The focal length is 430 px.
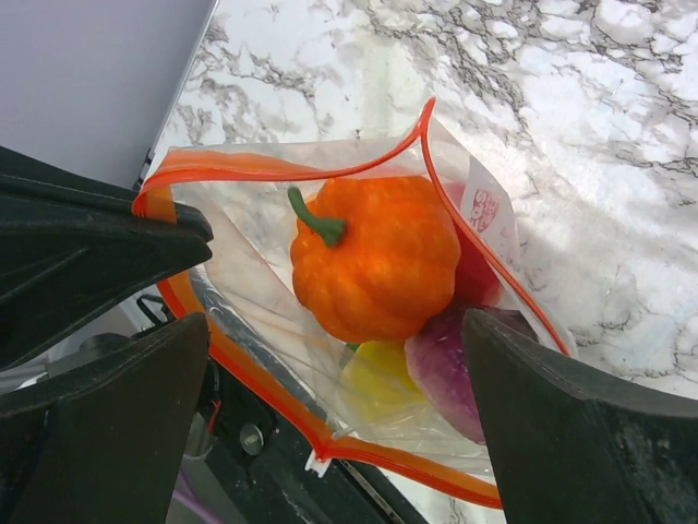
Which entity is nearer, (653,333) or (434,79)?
(653,333)

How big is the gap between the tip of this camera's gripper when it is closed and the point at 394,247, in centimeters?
3.9

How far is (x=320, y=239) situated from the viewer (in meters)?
0.184

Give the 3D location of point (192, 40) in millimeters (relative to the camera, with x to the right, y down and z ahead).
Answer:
(-198, -276, 525)

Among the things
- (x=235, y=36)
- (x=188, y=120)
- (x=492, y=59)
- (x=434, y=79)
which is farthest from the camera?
(x=188, y=120)

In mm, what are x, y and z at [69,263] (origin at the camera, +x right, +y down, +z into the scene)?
(-86, 0, 129)

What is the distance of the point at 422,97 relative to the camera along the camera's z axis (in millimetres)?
339

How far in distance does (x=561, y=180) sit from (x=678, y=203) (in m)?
0.067

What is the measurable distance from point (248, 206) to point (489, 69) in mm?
252

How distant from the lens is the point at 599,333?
0.896 feet

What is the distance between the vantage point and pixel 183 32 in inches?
20.17

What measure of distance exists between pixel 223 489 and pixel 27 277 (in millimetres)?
395

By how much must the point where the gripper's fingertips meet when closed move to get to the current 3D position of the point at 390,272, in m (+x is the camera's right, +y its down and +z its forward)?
(0.021, -0.017, 0.017)

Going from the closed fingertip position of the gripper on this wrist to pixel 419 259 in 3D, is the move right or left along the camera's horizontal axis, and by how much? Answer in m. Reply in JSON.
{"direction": "right", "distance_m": 0.033}

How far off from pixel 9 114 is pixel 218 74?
0.718 ft

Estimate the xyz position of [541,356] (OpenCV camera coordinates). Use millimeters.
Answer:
(44, 21, 98)

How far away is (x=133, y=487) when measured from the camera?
3.78 inches

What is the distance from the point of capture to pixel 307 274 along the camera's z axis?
0.610ft

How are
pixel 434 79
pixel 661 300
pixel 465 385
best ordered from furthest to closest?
pixel 434 79, pixel 661 300, pixel 465 385

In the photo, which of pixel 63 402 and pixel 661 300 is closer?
pixel 63 402

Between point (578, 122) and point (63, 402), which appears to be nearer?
point (63, 402)

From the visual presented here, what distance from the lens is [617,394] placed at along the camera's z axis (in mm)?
74

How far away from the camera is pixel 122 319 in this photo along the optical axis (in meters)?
0.524

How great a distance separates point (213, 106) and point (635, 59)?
389 millimetres

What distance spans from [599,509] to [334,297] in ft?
0.393

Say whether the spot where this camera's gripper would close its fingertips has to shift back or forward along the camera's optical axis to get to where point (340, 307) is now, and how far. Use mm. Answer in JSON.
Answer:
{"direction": "forward", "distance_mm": 26}

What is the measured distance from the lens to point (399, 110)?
0.350m
